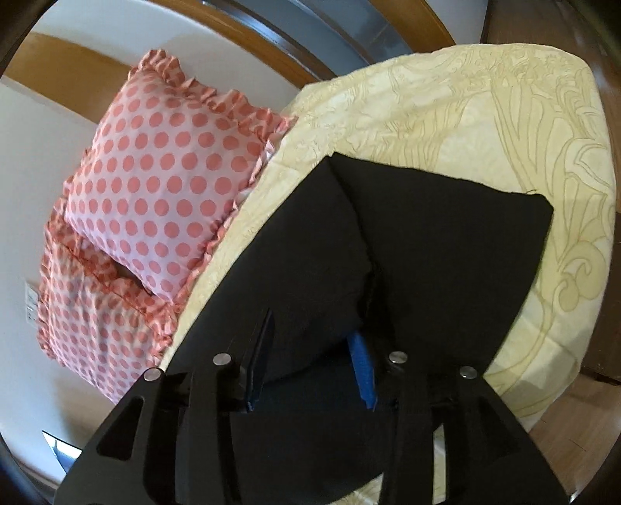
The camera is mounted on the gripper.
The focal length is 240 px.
What's the depth of the point at 292,187 in this frame, in centimetres? -> approx. 24.3 cm
Tell me if the bed at 485,128 is nearer to the camera than 20 cm. Answer yes or no. If something is missing from the image, reply none. -> yes
How far back from the lens is the point at 187,113, in centimetres? -> approx. 32.2 cm
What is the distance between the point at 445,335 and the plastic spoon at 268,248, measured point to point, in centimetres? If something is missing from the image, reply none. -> none
